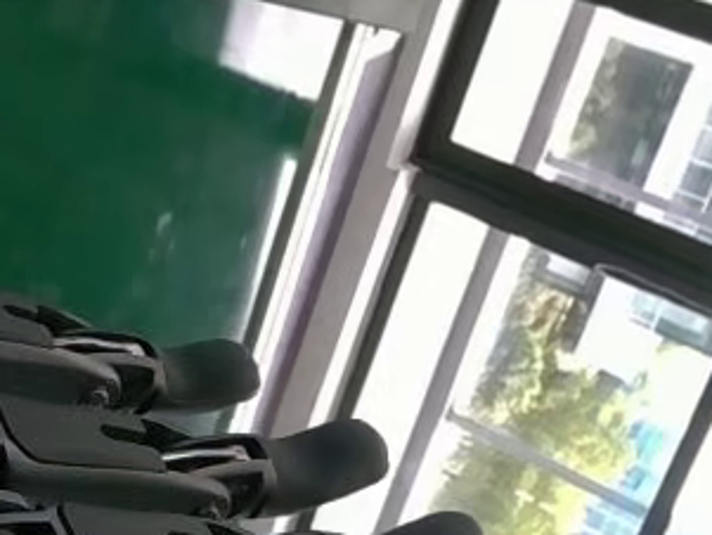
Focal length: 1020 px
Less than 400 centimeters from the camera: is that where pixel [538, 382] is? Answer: yes
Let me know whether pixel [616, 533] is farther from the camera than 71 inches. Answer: yes
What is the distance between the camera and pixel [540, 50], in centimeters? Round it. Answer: 257 centimeters
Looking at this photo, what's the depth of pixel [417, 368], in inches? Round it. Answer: 110 inches
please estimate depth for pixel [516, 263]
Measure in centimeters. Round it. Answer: 266 centimeters
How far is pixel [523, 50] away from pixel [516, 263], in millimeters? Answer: 546 millimeters
